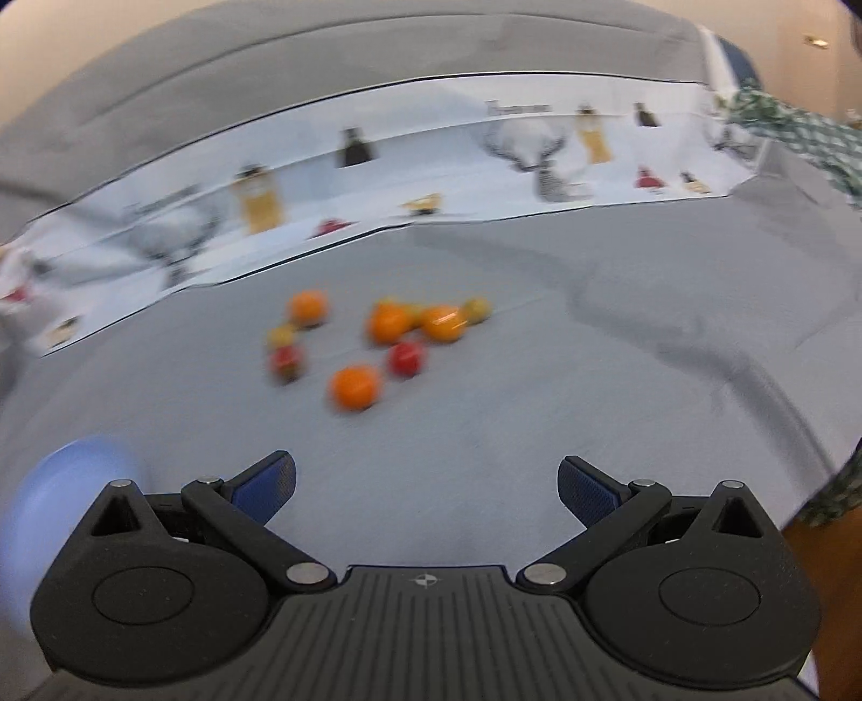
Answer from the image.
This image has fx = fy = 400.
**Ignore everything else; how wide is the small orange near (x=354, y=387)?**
My estimate is 4.0 centimetres.

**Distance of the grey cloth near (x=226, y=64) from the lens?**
42.0 centimetres from the camera.

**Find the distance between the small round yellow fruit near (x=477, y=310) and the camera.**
Its depth is about 37.4 centimetres.

